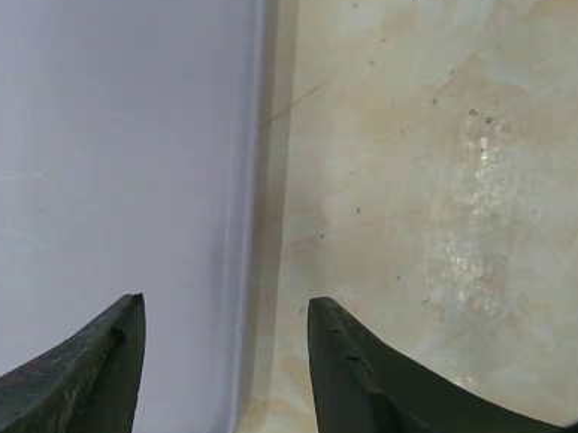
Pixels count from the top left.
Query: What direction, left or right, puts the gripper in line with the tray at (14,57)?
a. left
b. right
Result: a.
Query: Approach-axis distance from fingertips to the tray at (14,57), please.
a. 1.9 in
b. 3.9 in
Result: b.
